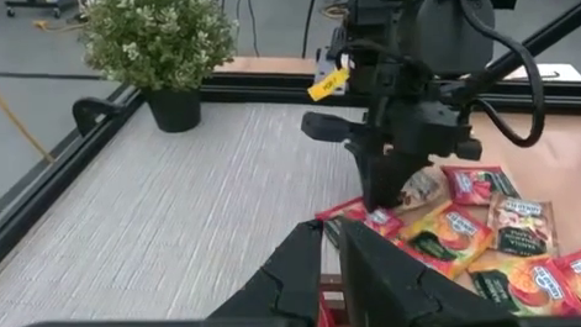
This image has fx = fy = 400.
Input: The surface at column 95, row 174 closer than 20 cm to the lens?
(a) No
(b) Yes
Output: (a)
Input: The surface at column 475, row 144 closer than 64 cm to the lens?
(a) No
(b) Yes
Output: (b)
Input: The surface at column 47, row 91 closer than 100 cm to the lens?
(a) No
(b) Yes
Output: (a)
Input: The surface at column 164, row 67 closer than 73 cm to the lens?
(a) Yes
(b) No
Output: (a)
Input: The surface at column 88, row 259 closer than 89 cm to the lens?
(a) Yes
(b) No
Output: (a)
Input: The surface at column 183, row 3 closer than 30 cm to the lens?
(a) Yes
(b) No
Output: (b)
